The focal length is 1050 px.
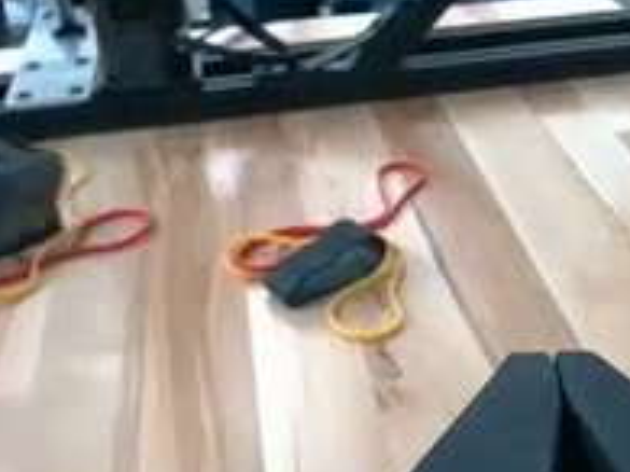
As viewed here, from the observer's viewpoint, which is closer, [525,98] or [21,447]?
[21,447]

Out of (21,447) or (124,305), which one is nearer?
(21,447)

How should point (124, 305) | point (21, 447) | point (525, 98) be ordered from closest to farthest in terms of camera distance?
point (21, 447) < point (124, 305) < point (525, 98)

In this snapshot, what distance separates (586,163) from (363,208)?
12.8 centimetres

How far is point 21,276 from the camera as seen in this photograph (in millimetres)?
515

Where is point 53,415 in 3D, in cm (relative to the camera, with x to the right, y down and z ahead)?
(-9.8, 6.8, 41.9)

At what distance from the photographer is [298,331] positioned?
452mm

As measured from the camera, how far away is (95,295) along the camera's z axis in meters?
0.49

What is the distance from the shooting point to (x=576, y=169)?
1.841 ft

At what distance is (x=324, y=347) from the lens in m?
0.44

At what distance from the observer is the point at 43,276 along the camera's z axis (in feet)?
1.68

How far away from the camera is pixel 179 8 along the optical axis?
64.3 centimetres

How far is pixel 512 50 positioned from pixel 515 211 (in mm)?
191

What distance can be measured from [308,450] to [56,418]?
101 mm

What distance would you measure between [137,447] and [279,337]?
0.08 metres

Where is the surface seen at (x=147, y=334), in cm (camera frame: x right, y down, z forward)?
(-7.0, 4.2, 46.2)

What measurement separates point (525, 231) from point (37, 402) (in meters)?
0.23

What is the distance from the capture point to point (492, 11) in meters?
0.78

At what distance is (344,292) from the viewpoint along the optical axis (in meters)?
0.47

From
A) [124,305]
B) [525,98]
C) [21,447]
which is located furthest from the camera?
[525,98]

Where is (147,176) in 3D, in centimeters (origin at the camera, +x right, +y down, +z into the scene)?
(-9.1, -3.4, 60.1)

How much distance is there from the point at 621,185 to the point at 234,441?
10.23 inches
